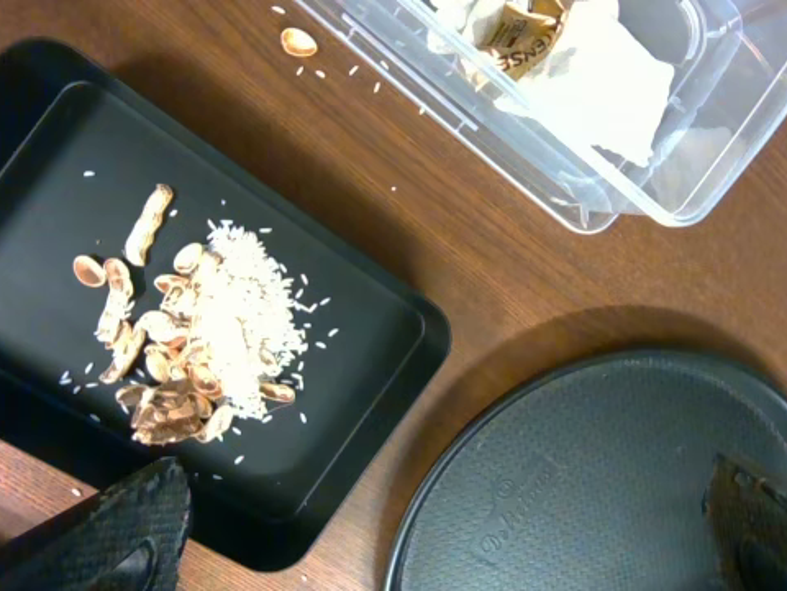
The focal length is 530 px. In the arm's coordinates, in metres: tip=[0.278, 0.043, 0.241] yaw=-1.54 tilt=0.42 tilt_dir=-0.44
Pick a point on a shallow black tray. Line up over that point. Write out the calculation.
Shallow black tray: pixel (51, 123)
Spot straight below the gripper: (372, 315)
Offset right in the image ≈ -0.179 m
Offset up in the image ≈ 0.111 m
Image right, in the arm's axes = (cos(yaw), sin(yaw)) = (cos(-1.54), sin(-1.54)) = (0.031, -1.000)
Image up, in the arm's axes = (-sin(yaw), cos(yaw)) = (1.000, 0.031)
Move = offset right × image right + offset up × image up = -0.179 × (0.031, -1.000) + 0.111 × (1.000, 0.031) = (0.105, 0.182) m
Goal = tip + move = (0.278, 0.043) + (0.105, 0.182) = (0.383, 0.225) m
Distance to move = √(0.105² + 0.182²) = 0.210 m
Lined up already (within 0.02 m)? 0.210 ≥ 0.02, so no
